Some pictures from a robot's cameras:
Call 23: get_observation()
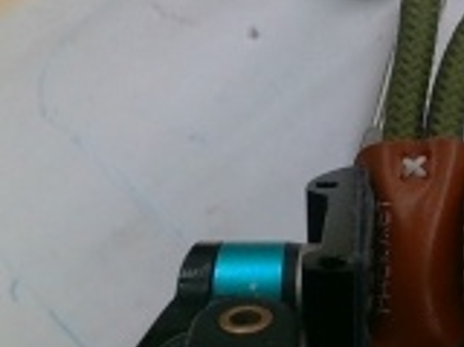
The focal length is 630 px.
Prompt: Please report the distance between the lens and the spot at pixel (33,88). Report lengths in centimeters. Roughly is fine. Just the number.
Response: 31

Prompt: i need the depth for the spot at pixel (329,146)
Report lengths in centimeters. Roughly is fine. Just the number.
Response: 27

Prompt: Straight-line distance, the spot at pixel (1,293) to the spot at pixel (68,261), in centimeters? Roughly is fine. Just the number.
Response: 3

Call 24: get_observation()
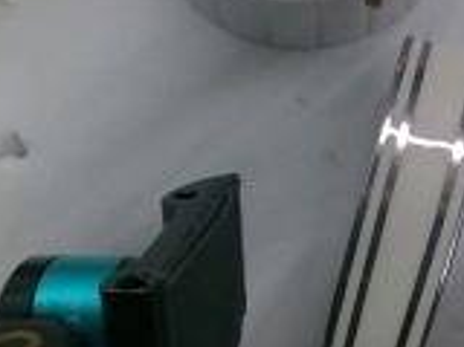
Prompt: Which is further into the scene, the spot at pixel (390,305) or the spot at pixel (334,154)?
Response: spot at pixel (334,154)

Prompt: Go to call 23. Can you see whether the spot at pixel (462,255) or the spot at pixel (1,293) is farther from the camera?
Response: spot at pixel (1,293)

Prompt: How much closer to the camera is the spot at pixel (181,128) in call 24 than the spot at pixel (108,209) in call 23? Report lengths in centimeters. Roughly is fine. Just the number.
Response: 15

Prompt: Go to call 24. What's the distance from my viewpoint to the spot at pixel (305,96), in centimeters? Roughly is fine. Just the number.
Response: 12

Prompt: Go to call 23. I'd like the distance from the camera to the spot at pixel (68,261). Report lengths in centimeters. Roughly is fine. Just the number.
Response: 27

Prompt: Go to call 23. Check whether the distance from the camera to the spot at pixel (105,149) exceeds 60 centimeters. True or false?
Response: false

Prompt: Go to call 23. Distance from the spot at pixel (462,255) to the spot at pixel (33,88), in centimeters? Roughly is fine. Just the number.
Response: 25

